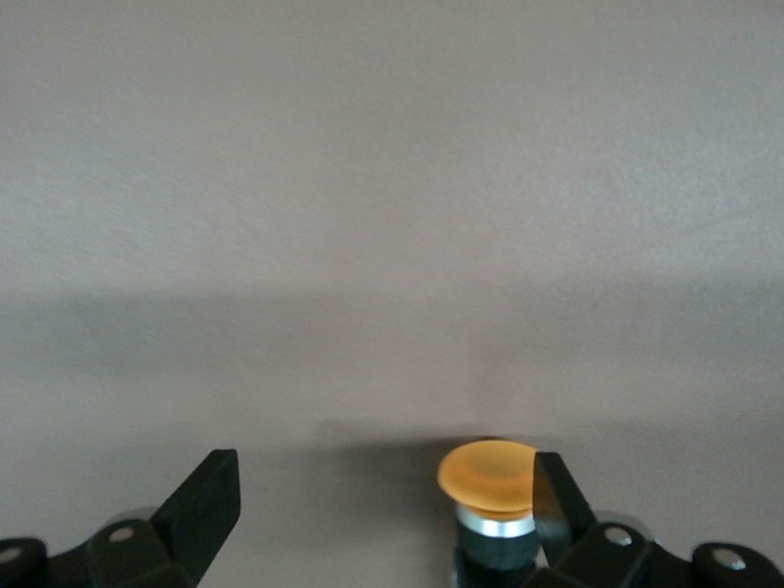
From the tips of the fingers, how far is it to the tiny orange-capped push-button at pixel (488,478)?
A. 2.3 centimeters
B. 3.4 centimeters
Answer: B. 3.4 centimeters
